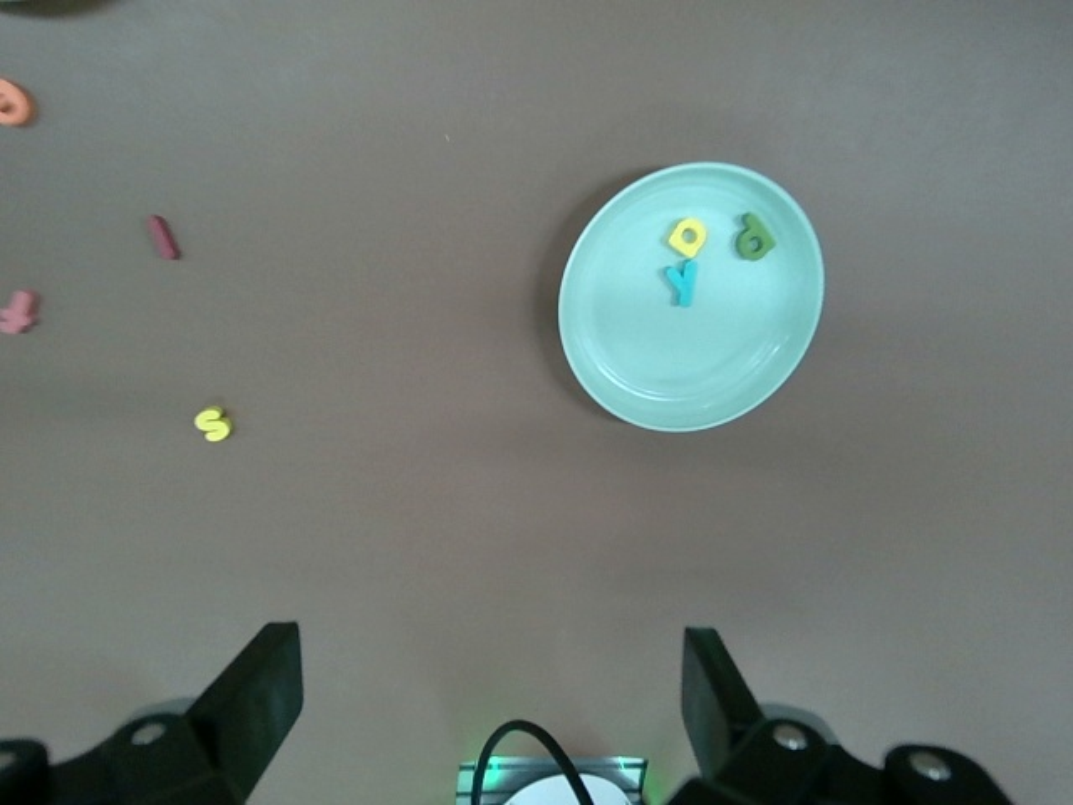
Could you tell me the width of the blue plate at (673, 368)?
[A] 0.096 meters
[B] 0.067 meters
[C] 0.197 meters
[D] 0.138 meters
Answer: [C] 0.197 meters
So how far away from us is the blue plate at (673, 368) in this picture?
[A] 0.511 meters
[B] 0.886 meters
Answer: [A] 0.511 meters
